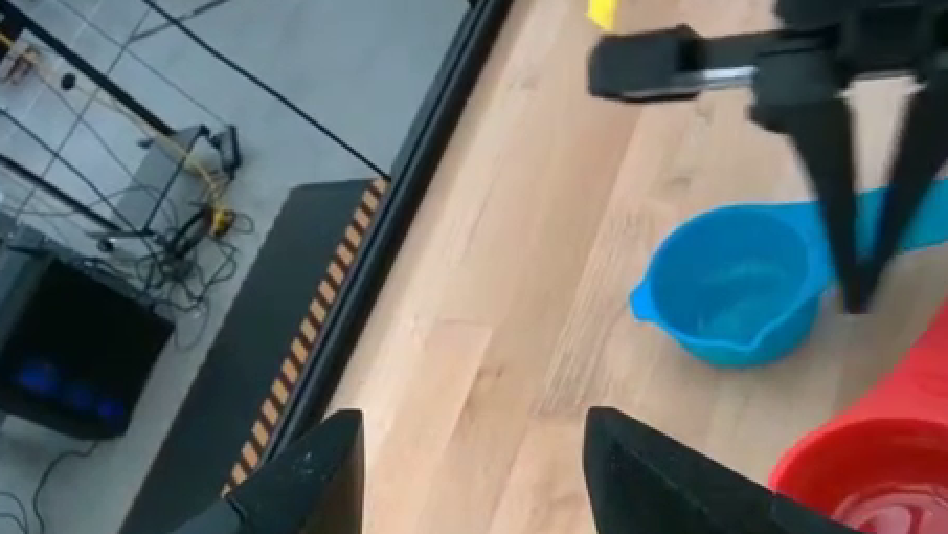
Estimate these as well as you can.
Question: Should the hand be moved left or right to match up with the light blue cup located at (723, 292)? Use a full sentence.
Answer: To bring the tool in line with the light blue cup located at (723, 292), nudge it right.

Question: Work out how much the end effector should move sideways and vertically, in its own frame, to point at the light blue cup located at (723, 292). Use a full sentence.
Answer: In the gripper's frame, pointing the fingers straight at the light blue cup located at (723, 292) calls for a shift of 142 millimeters to the right and 41 millimeters down.

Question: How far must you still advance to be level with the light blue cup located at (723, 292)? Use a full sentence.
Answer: Depth-wise, along the approach, the light blue cup located at (723, 292) lies in front of the fingers by 224 millimeters.

